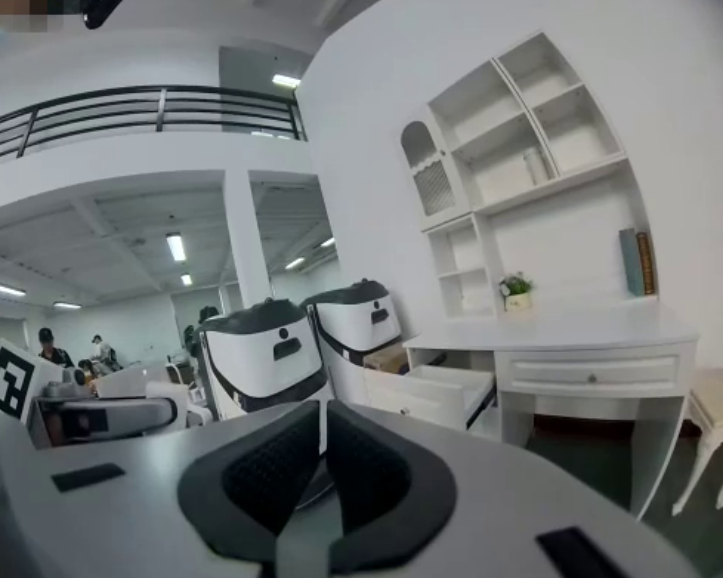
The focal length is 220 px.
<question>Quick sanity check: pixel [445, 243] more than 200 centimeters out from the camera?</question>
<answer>No</answer>
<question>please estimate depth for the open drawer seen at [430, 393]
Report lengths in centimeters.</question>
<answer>58.9 centimeters</answer>
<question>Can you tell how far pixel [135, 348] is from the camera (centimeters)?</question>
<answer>371.1 centimeters</answer>
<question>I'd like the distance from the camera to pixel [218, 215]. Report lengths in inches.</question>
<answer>108.1 inches</answer>
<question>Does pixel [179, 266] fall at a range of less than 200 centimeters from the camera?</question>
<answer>No</answer>
